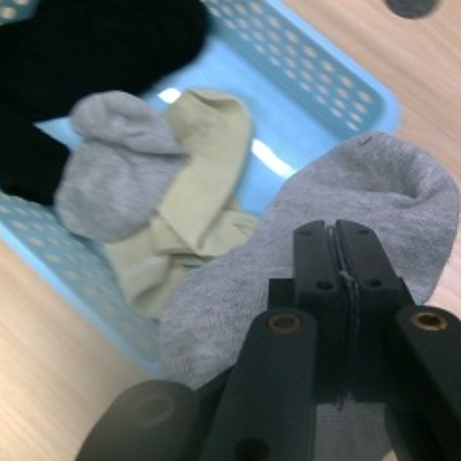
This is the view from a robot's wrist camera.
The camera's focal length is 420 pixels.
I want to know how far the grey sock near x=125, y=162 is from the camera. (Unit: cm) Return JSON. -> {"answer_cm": 30.8}
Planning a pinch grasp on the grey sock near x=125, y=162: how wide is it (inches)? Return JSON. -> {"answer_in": 3.1}
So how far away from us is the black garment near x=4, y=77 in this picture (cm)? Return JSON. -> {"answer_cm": 32.3}
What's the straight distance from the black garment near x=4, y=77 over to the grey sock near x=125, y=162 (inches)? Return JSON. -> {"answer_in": 4.9}
